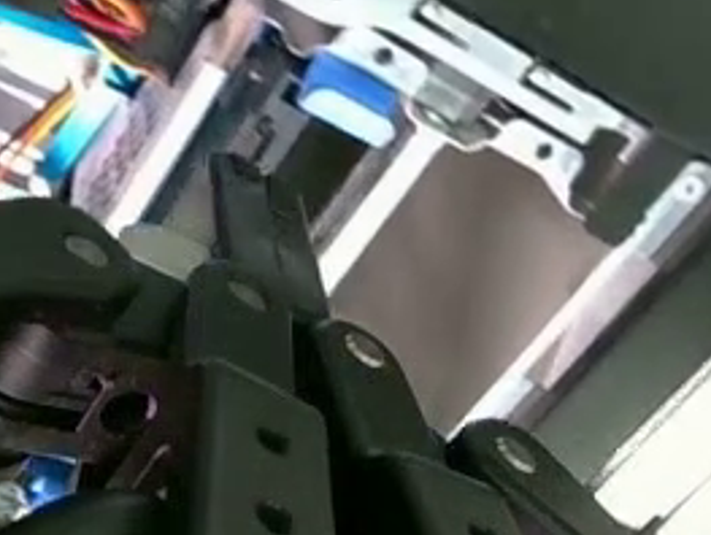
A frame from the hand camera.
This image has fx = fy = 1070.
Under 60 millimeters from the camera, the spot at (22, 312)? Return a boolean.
false

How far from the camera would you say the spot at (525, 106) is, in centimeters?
18.3 centimeters

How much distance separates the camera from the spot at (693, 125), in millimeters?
185 millimeters

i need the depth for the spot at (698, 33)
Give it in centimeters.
17.8 centimeters

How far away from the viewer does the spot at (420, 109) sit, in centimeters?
19.4 centimeters

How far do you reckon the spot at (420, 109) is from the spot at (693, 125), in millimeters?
44 millimeters

